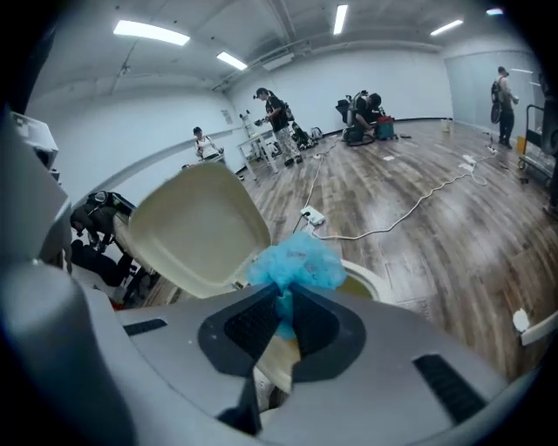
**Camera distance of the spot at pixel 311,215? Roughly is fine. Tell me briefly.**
Estimated at 0.9 meters.

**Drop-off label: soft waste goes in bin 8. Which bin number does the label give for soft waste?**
Bin 8

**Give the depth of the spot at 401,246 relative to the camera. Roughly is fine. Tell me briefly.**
0.5 meters or so.

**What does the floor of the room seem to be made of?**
The floor seems to be made of wood or wood-look planks.

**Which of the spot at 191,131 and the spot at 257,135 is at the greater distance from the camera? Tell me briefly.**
The spot at 191,131 is the farther one.

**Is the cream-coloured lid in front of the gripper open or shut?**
The lid is open, tilted up.

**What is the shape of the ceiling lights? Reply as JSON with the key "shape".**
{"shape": "long rectangle"}

